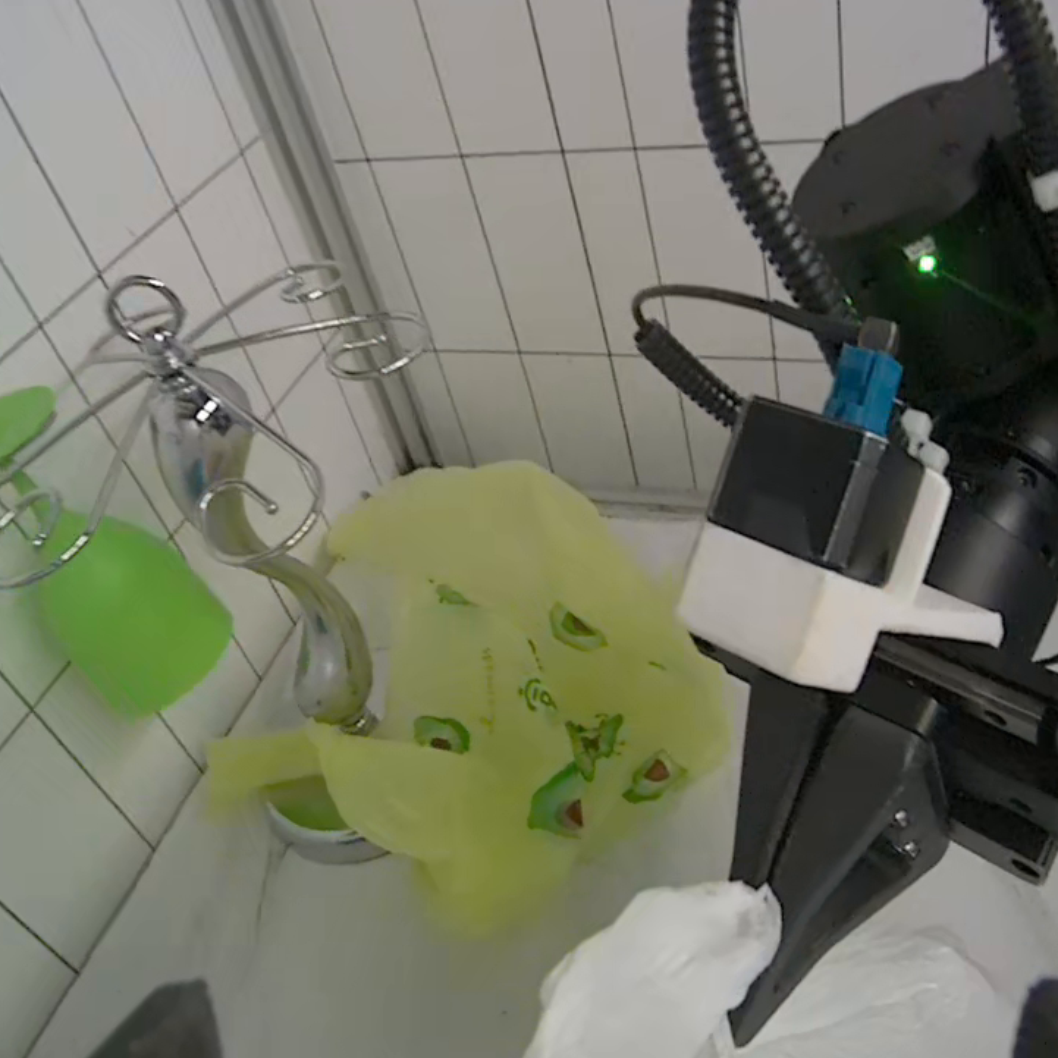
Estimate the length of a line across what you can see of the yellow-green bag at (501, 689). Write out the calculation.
Physical size ≈ 22.1 cm
Opposite edges: (409, 855), (599, 516)
Size in the image = √((599 - 409)² + (855 - 516)²) = 389 px
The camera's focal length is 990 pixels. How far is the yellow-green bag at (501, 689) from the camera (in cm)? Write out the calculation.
Depth = focal length · physical size / size in the image = 990 · 22.1 / 389 = 56.2 cm
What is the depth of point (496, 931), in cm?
55.8
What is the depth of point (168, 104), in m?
0.628
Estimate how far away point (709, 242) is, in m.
0.683
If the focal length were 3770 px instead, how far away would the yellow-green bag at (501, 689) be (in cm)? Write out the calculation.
Depth = focal length · physical size / size in the image = 3770 · 22.1 / 389 = 214.2 cm
